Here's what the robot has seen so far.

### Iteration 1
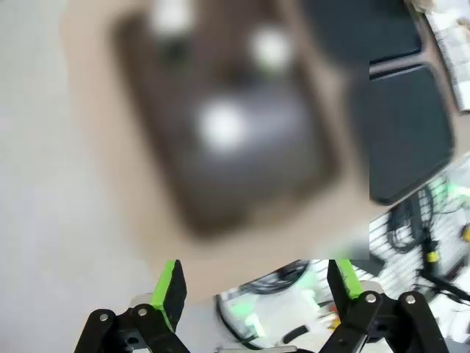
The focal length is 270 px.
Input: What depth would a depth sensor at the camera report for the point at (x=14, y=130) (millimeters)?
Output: 348 millimetres
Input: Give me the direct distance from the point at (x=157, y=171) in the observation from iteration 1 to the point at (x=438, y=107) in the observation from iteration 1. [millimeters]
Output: 643 millimetres

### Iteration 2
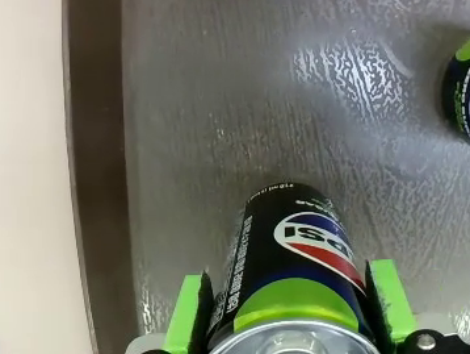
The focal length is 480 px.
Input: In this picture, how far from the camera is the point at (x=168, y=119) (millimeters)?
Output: 219 millimetres
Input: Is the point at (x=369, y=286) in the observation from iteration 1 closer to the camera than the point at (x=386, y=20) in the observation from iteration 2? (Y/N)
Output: Y

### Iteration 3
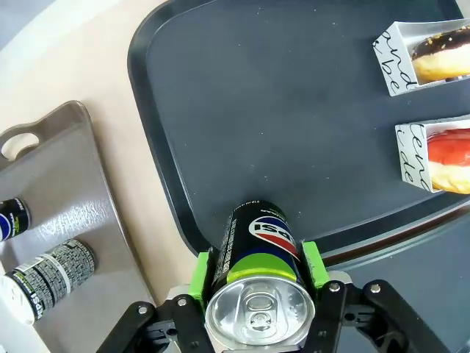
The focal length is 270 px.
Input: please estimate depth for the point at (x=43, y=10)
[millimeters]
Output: 235 millimetres
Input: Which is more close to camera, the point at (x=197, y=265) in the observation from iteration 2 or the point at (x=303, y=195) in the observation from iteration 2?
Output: the point at (x=303, y=195) in the observation from iteration 2
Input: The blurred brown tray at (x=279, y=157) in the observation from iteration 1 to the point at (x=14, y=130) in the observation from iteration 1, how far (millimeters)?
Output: 474 millimetres

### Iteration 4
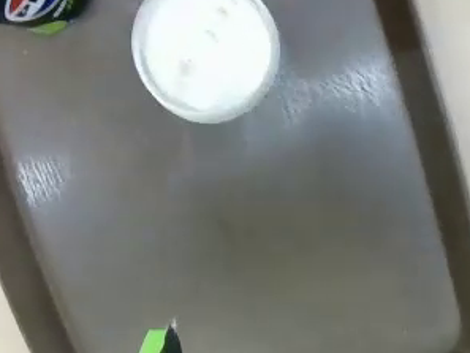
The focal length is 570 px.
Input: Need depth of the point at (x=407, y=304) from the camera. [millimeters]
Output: 328 millimetres
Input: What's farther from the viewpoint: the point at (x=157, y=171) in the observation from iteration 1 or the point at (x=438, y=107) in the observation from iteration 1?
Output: the point at (x=438, y=107) in the observation from iteration 1
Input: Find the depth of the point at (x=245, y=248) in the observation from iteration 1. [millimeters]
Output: 448 millimetres
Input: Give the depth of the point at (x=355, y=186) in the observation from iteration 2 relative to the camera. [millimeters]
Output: 220 millimetres
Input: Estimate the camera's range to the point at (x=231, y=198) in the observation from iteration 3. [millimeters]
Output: 236 millimetres
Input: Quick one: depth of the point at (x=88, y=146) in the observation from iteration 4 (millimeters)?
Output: 342 millimetres
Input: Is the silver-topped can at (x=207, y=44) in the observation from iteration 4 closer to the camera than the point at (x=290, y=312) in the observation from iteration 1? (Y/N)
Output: Y
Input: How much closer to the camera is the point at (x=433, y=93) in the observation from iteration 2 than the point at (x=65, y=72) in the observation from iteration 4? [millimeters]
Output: 131 millimetres
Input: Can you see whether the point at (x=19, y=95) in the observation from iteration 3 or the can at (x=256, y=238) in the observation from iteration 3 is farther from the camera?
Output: the point at (x=19, y=95) in the observation from iteration 3
